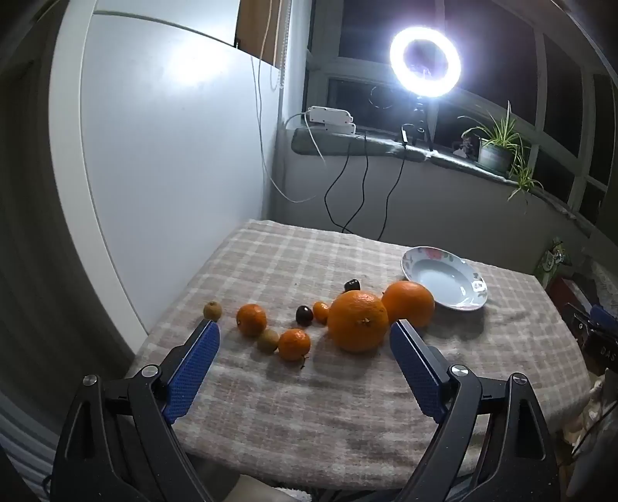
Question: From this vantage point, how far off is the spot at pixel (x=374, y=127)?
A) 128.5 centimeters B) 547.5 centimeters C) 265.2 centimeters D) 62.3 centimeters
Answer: A) 128.5 centimeters

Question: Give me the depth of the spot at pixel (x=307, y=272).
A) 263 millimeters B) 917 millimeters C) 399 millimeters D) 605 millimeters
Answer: C) 399 millimeters

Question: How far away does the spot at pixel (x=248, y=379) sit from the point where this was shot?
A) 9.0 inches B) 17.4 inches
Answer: A) 9.0 inches

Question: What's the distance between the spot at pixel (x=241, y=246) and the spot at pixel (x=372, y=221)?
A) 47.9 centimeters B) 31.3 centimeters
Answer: A) 47.9 centimeters

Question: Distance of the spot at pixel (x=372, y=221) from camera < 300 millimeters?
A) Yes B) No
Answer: B) No

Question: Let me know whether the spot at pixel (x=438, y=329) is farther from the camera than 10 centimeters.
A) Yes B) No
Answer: A) Yes

